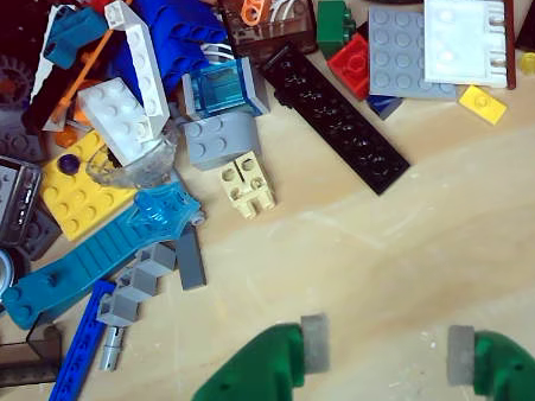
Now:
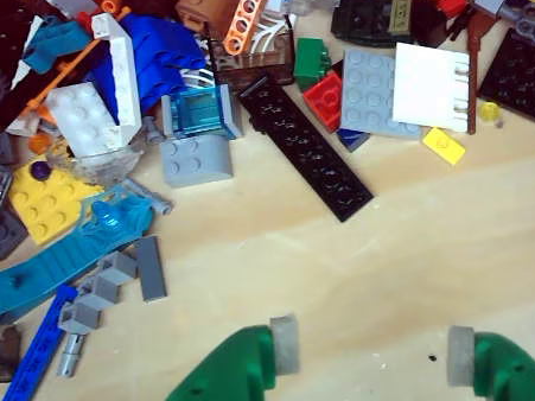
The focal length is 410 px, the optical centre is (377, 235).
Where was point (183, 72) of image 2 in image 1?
[203, 49]
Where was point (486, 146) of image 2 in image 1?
[529, 101]
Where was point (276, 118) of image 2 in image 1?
[302, 89]
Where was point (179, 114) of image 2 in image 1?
[201, 92]
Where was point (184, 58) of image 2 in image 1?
[203, 31]
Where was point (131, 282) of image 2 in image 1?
[169, 274]
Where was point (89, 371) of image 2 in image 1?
[132, 366]
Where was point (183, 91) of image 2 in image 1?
[204, 68]
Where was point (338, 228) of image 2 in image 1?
[375, 202]
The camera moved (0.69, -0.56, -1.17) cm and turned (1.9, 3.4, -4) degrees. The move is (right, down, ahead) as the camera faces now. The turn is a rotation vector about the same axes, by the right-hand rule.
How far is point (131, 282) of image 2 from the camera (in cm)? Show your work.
Same point in image 1: (169, 274)
Lens distortion: small
Corrected for the turn = (169, 274) rotated by (-1.9, -3.4, 4) degrees = (134, 273)
Shift in y = 273 − 282 = -9 px, too small to triangulate
Estimated depth ≈ 19.6 cm
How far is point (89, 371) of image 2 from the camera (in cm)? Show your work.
Same point in image 1: (132, 366)
Lens distortion: small
Corrected for the turn = (132, 366) rotated by (-1.9, -3.4, 4) degrees = (85, 367)
Shift in x = 85 − 89 = -4 px, too small to triangulate
Estimated depth ≈ 19.1 cm
